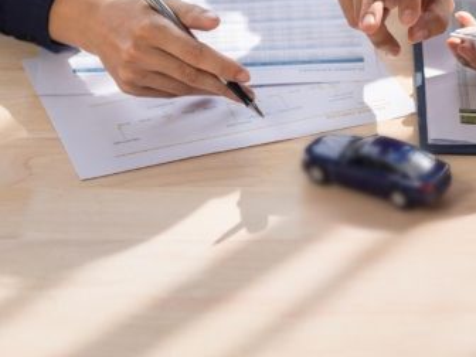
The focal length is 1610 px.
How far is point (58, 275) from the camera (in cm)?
119.3
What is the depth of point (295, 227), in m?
1.24
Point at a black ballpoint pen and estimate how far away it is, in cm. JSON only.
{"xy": [179, 23], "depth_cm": 135.9}
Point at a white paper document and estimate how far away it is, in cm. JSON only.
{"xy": [214, 119], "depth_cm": 135.2}
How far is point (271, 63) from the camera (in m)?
1.43
